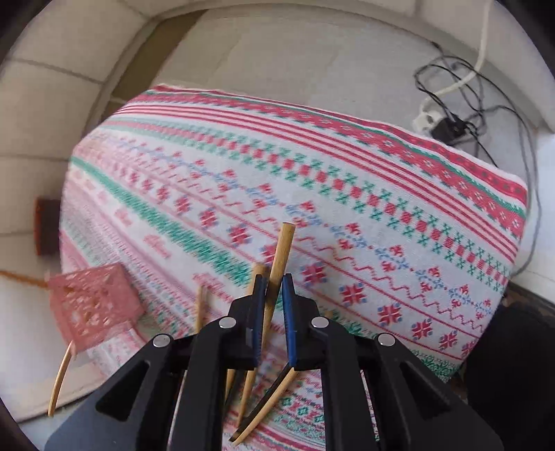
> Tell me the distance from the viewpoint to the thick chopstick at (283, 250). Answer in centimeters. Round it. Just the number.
11
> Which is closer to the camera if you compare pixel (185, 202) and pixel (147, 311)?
pixel (185, 202)
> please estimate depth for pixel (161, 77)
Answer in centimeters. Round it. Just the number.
52
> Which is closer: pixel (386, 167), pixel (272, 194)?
pixel (386, 167)
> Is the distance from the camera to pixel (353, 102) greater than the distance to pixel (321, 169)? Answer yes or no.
yes
